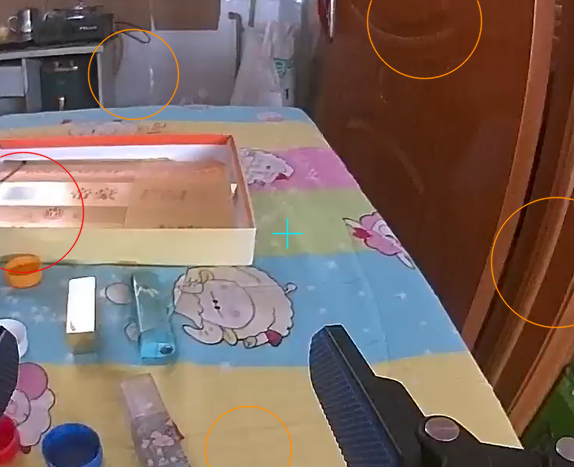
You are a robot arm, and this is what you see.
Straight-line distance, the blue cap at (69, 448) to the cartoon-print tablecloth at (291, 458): 4.5 inches.
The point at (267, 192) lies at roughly 20.1 inches from the camera.
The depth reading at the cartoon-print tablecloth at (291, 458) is 9.2 inches.
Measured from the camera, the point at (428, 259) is 34.1 inches away.
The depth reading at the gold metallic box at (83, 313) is 11.2 inches.
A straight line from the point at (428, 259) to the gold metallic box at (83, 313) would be 27.6 inches long.
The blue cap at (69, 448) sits 8.1 inches from the camera.
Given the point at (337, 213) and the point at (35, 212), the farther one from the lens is the point at (337, 213).
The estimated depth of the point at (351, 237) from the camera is 17.4 inches.
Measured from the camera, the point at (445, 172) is 31.1 inches away.
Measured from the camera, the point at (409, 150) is 35.5 inches away.
